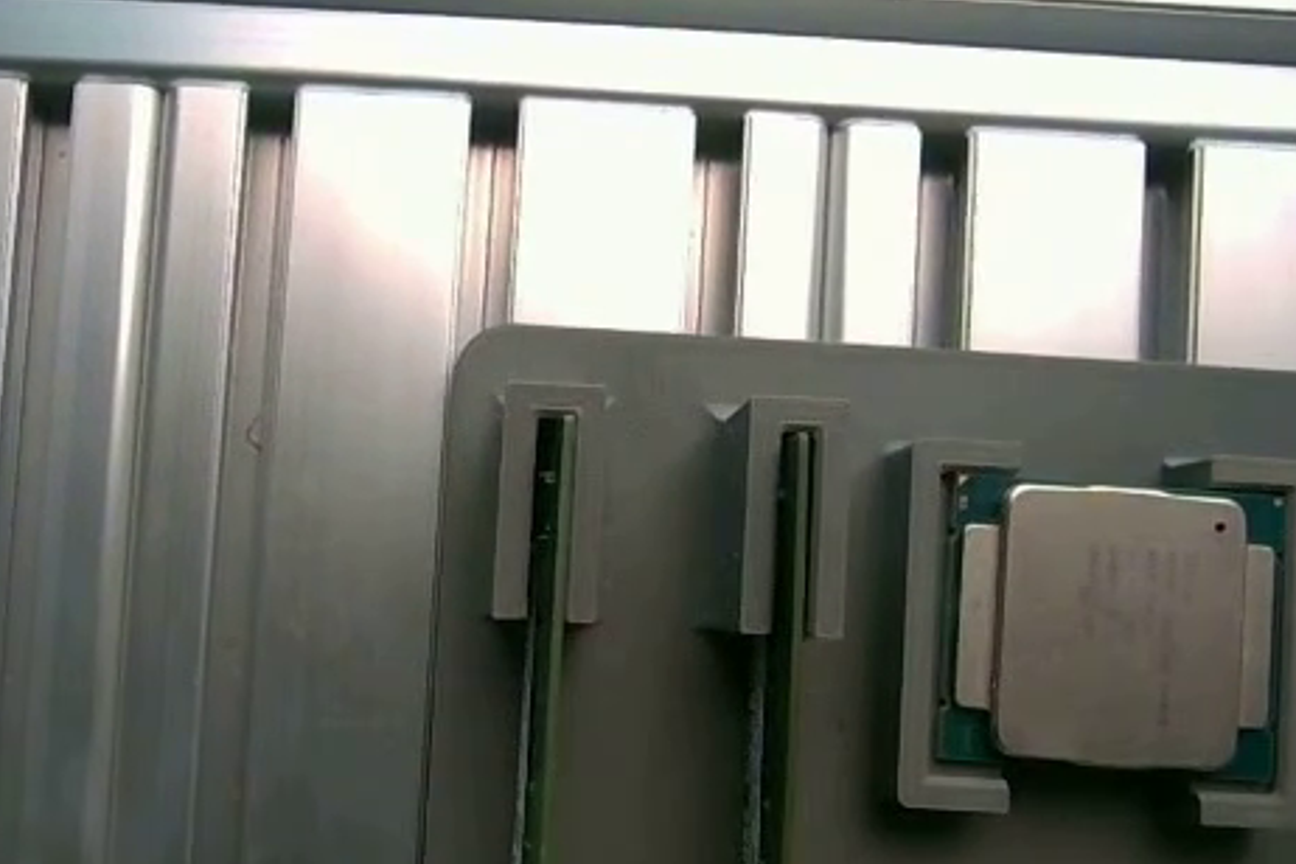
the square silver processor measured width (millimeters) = 38
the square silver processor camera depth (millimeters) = 169
